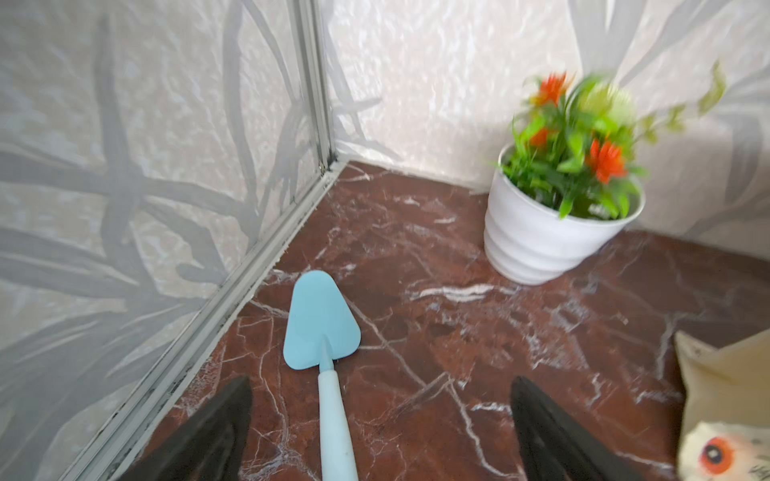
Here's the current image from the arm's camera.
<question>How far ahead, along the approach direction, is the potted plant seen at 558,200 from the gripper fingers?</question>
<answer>16 centimeters</answer>
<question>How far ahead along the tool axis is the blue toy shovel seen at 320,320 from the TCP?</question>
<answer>14 centimeters</answer>
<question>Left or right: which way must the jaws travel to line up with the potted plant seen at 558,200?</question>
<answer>right</answer>
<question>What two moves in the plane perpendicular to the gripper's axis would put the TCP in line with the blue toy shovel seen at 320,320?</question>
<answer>left 6 centimeters and down 10 centimeters</answer>
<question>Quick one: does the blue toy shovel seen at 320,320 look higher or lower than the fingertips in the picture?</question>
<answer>higher</answer>
